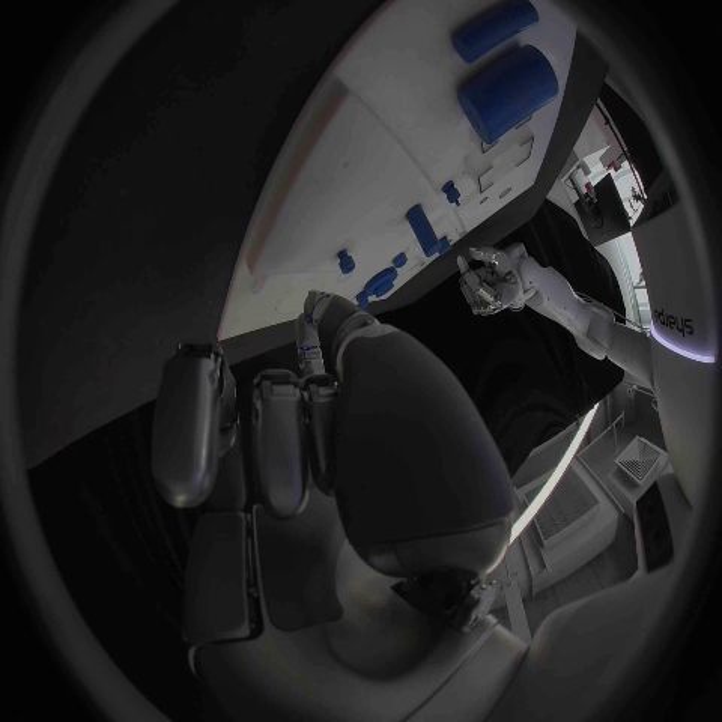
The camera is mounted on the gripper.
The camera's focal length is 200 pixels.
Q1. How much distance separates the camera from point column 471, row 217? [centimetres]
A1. 25.1

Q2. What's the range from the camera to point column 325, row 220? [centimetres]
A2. 11.6

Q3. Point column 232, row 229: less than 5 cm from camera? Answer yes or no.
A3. no

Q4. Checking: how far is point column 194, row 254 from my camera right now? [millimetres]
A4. 99

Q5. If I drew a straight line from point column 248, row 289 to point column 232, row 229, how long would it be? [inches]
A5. 2.2

